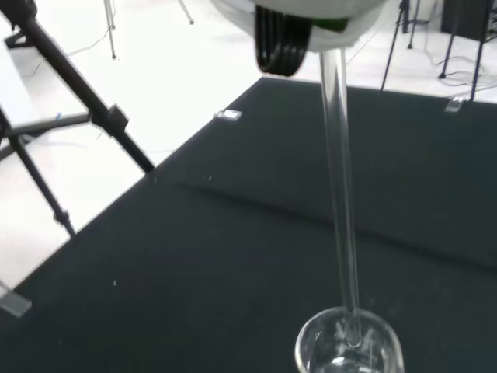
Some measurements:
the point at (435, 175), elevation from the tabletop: 0 cm.
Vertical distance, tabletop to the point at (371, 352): 6 cm.
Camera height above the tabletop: 38 cm.
